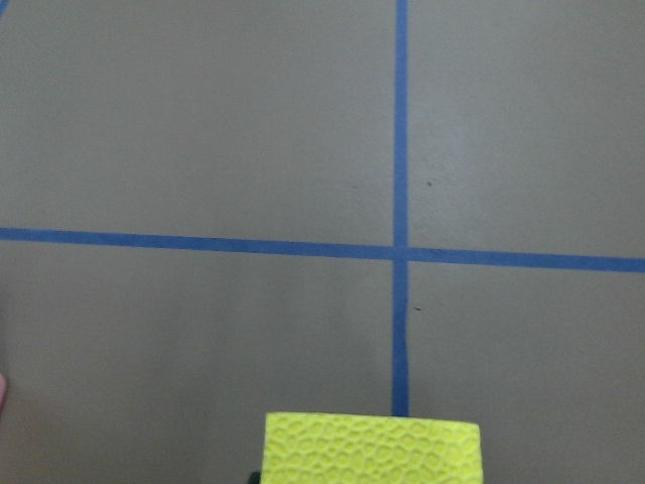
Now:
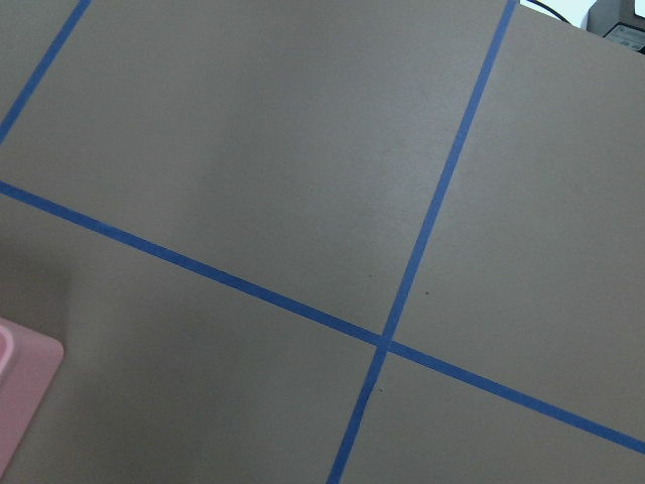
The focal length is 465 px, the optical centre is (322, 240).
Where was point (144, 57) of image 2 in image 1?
[86, 75]
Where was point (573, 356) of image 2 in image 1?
out of view
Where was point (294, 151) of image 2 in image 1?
[267, 102]
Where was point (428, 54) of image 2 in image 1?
out of view
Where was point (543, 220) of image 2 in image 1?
[575, 73]
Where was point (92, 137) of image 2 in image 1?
[44, 160]
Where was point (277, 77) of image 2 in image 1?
[227, 46]
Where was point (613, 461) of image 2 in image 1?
out of view
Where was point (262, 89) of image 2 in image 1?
[215, 61]
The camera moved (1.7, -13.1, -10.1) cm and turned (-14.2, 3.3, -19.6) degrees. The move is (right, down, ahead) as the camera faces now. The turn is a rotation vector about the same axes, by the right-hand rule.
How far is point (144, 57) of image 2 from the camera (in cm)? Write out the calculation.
Same point in image 1: (86, 75)
Lens distortion: small
Corrected for the turn = (86, 75) rotated by (14.2, -3.3, 19.6) degrees = (116, -170)
Parallax in y = -170 - 57 = -227 px
Pixels from centre = -170 - 240 = -410 px
Depth = (focal length * move down - pixels from centre * move ahead) / parallax = (465 * (-13.1) - (-410) * (-10.1)) / (-227) = (-6091.5 - 4141) / (-227) = -10232.5 / (-227) = 45.1 cm
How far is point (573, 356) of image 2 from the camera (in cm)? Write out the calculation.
Same point in image 1: out of view, so can't triangulate
Estimated depth: about 42.8 cm
